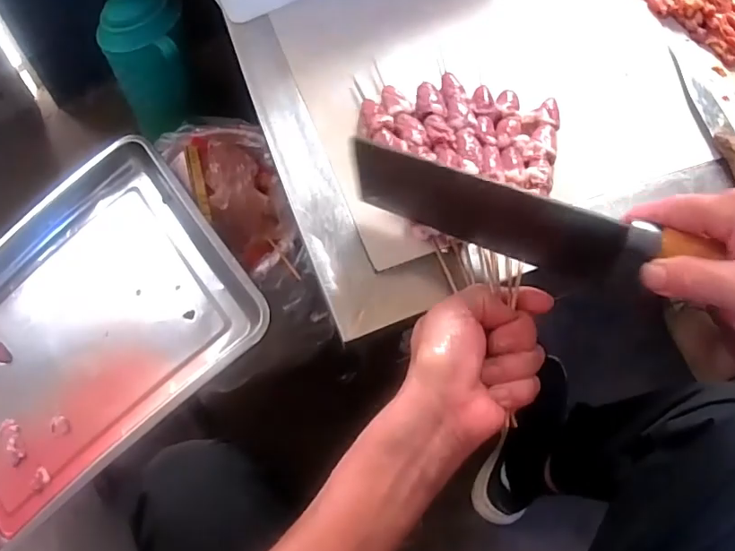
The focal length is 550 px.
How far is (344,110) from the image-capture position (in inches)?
16.73

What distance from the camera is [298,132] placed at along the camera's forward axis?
0.416 metres

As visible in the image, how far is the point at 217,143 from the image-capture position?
64.6cm

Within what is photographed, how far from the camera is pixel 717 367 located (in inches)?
31.19

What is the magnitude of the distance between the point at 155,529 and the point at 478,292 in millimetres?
266

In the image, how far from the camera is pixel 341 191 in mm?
397

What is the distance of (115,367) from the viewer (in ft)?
1.952

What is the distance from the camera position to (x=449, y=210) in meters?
0.350

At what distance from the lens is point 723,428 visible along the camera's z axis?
352mm

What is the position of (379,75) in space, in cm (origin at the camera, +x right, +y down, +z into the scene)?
(0.7, -16.2, 42.6)

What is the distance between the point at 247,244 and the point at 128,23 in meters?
0.410

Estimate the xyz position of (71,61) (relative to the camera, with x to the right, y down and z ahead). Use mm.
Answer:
(-619, -453, 961)

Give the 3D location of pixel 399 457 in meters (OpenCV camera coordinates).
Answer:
(0.017, 0.100, 0.293)

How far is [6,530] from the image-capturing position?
505 millimetres
